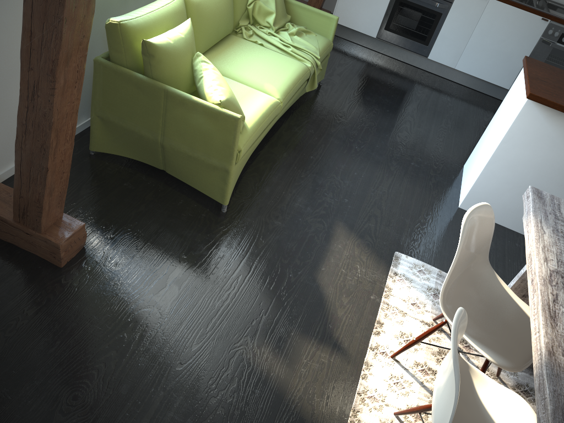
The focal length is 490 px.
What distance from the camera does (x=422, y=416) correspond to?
2115mm

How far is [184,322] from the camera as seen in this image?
2.18 meters

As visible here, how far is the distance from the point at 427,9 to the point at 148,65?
3475mm

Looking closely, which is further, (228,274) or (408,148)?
(408,148)

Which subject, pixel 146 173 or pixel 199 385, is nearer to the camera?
pixel 199 385

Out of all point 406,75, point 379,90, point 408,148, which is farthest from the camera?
point 406,75

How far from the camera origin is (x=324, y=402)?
6.74ft

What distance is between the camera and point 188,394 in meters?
1.94

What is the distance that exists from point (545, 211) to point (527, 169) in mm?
1111

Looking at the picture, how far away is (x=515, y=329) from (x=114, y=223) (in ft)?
6.42

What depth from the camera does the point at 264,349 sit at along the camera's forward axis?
218 centimetres

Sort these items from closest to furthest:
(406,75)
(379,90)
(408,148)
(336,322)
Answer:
(336,322) → (408,148) → (379,90) → (406,75)

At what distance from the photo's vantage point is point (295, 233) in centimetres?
281

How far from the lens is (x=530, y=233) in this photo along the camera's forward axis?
2.00m

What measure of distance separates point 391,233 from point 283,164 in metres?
0.85

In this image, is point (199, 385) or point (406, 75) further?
point (406, 75)

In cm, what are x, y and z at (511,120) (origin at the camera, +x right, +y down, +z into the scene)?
(142, -56, 303)

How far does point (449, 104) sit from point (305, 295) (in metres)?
3.09

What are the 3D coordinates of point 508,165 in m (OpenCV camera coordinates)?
(1.46, -0.30, 3.14)

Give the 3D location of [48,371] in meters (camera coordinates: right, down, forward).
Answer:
(-0.89, 0.61, 1.87)

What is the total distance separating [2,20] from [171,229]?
121 centimetres

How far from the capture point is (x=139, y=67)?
101 inches

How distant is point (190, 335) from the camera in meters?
2.14
